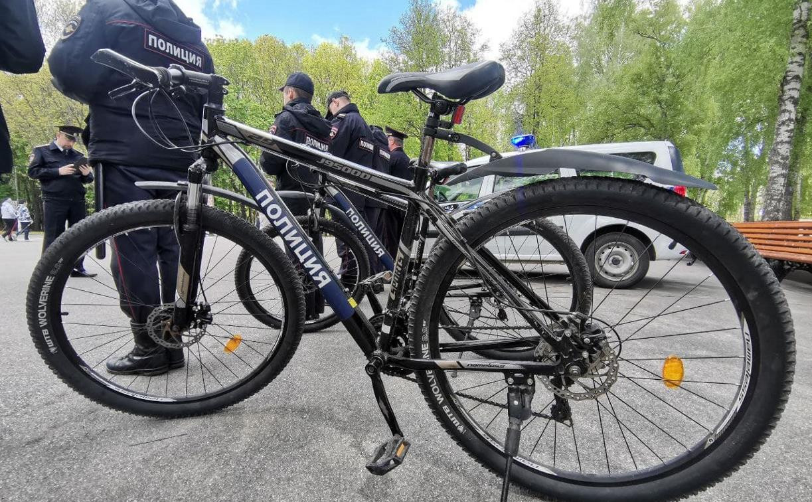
Based on this photo, what's the distance between the surface at (85, 85) and the front suspension fork at (188, 246)? Answer in m. Roughly is fine. Leave out the unit.
0.6
Of the front suspension fork at (188, 246) and the surface at (760, 386), which is a longer way from the camera?
front suspension fork at (188, 246)
Length of the straight line joining the bicycle top tube at (314, 159) and the surface at (183, 407)? Answer in m. Roughly is fine. Leave out the unit.
0.8
